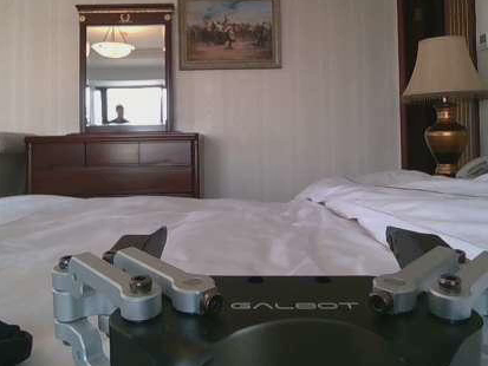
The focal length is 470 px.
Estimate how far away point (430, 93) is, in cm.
227.1
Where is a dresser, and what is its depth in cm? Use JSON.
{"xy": [134, 162], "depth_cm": 305.3}
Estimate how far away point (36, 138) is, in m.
3.019
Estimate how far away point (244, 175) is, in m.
3.544
